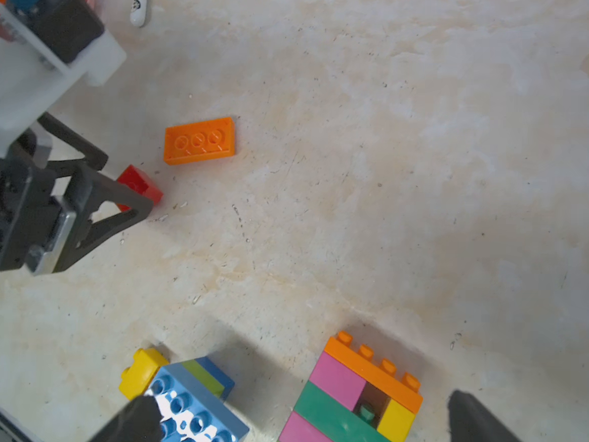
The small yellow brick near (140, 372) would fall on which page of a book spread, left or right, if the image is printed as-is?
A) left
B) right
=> A
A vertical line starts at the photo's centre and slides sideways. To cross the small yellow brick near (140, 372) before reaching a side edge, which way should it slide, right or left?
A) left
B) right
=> A
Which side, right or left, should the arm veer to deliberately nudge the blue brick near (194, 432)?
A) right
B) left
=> B
